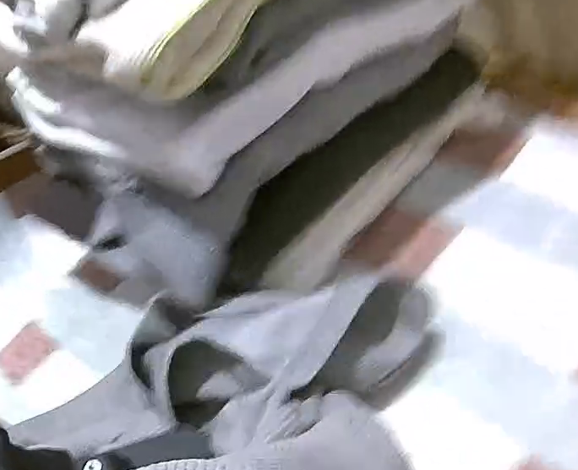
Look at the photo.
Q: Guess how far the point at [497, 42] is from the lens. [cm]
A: 62.5
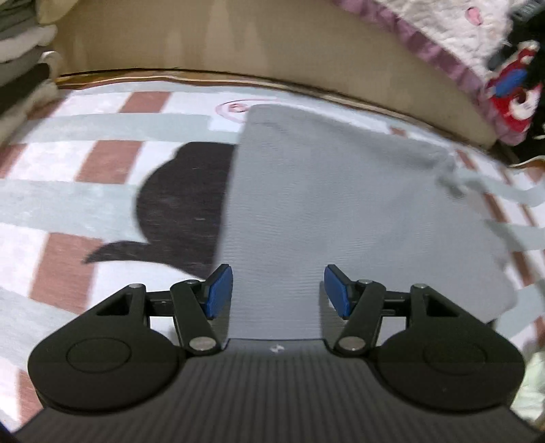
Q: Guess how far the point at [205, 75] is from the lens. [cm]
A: 38.6
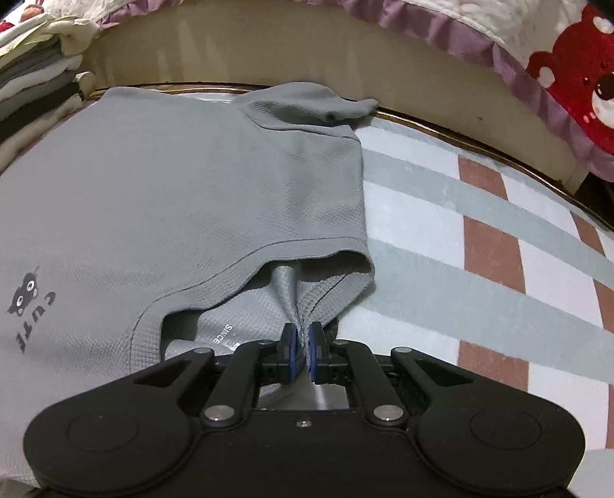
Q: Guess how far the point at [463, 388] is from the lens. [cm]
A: 6.1
